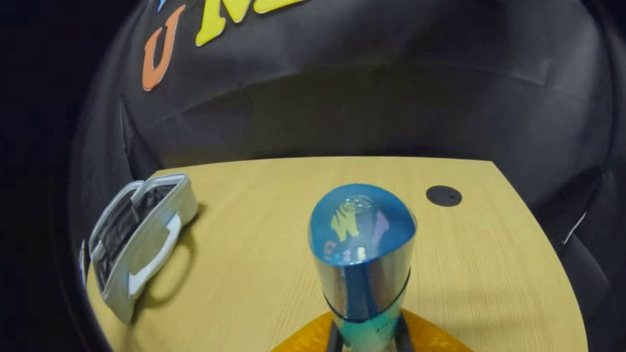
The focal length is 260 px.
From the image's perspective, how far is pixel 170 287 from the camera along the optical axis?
24.9 cm

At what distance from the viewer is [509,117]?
1.143 ft

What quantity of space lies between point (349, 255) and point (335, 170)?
0.390 m

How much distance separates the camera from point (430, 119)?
0.414 meters

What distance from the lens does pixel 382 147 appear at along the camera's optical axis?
48.0 cm

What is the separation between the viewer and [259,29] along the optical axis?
16.64 inches

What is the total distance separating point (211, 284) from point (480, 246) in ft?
1.042

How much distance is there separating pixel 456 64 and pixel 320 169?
336mm

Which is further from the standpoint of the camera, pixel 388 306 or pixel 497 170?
pixel 497 170

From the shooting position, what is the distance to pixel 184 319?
0.202m

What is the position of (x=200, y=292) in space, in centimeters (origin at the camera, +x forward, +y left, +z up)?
(23.6, 14.0, -14.4)

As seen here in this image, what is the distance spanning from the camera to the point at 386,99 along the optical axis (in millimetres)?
423

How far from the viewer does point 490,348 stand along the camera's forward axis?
110 mm

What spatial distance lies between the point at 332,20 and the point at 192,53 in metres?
0.345

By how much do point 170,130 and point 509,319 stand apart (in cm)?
87.1

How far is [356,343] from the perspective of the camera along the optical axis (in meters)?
0.098

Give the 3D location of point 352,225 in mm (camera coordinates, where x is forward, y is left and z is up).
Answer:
(69, -11, -16)

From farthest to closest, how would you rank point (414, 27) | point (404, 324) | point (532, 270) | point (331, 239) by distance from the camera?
point (414, 27) → point (532, 270) → point (404, 324) → point (331, 239)

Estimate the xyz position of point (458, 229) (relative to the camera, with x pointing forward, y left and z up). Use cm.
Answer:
(25.3, -17.3, -7.2)

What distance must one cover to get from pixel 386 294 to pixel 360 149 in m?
0.447

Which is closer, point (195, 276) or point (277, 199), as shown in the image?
point (195, 276)

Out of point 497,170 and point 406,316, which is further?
point 497,170

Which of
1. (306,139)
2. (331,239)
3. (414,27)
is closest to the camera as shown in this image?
(331,239)
